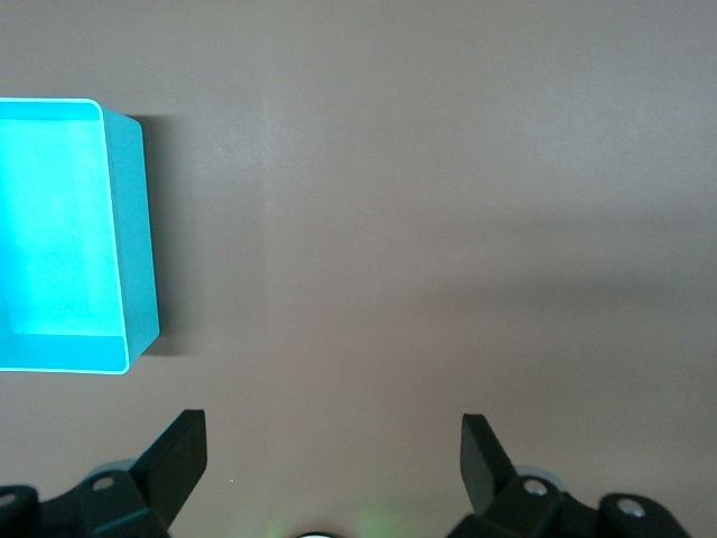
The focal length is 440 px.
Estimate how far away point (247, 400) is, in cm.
64.5
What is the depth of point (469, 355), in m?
0.62
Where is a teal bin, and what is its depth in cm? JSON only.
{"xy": [78, 296], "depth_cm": 61.8}
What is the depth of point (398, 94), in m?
0.55
